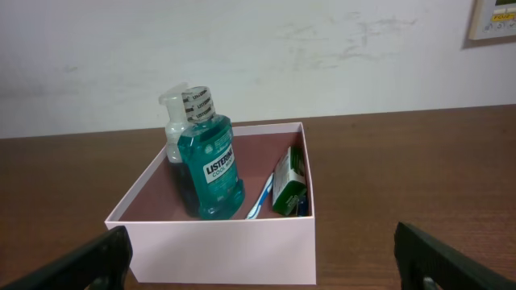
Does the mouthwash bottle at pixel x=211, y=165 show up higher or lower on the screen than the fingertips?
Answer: higher
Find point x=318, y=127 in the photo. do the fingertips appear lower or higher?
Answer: lower
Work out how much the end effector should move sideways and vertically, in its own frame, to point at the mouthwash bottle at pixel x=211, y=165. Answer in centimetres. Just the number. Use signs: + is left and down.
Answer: (+5.2, +7.7)
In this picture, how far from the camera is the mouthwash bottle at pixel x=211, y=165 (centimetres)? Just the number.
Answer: 30.3
